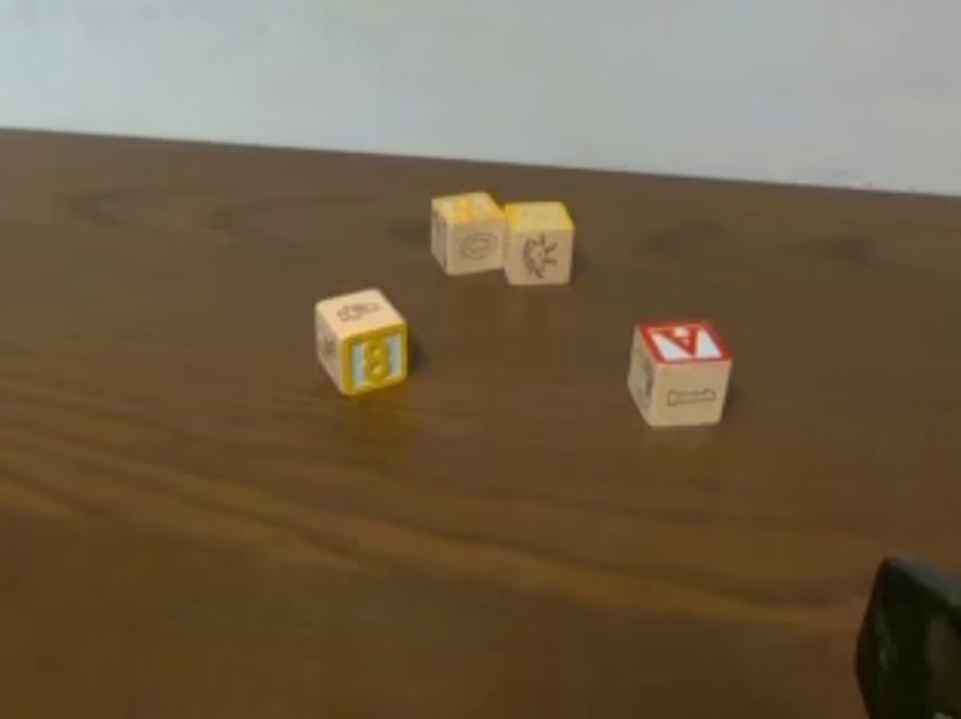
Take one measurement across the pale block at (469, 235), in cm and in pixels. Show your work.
True size: about 3.8 cm
Edge pixels: (469, 194), (469, 270)
Apparent size = 270 - 194 = 76 px
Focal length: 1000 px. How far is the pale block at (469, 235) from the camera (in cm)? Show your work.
Distance = focal length * true size / apparent size = 1000 * 3.8 / 76 = 50.0 cm
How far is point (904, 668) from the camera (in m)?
0.088
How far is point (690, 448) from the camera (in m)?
0.375
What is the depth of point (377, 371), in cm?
41.1
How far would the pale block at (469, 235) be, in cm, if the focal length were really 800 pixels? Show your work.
Distance = focal length * true size / apparent size = 800 * 3.8 / 76 = 40.0 cm
